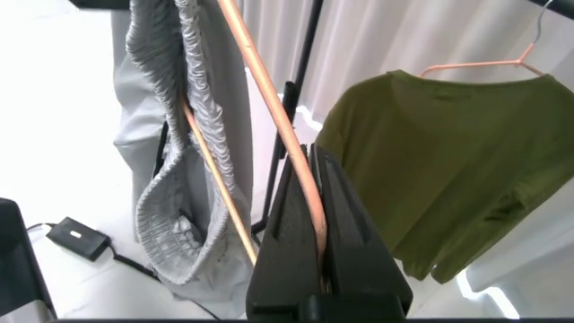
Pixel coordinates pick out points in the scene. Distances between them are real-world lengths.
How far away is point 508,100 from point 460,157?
11.0cm

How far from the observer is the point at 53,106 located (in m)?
1.573

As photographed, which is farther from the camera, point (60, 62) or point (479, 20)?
point (60, 62)

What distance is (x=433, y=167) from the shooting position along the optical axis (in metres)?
0.495

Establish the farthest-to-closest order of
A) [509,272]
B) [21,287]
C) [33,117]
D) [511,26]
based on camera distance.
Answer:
[33,117], [509,272], [511,26], [21,287]

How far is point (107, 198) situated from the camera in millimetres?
1278

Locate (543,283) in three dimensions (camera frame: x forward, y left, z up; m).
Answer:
(1.040, -0.940, -0.452)

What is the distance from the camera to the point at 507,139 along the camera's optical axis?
449 millimetres

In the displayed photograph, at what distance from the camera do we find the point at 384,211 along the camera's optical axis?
580 mm

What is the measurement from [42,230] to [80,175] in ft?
0.974

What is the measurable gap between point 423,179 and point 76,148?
1.570m

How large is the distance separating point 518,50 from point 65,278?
1.640 metres

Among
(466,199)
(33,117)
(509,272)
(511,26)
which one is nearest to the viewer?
(466,199)

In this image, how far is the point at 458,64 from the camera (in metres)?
0.993

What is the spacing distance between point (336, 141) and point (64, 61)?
83.17 inches

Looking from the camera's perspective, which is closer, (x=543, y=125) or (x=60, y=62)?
(x=543, y=125)

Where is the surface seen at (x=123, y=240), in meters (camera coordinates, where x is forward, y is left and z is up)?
(1.157, 0.650, -0.326)

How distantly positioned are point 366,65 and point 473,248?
92.2 cm

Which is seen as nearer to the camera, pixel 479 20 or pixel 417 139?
pixel 417 139

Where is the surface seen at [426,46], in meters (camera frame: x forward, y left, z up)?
(1.062, -0.519, 0.417)

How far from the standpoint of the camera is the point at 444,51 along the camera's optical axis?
1016 mm

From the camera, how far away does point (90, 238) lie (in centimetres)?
106.8

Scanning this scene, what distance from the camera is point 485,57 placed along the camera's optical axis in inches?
36.17
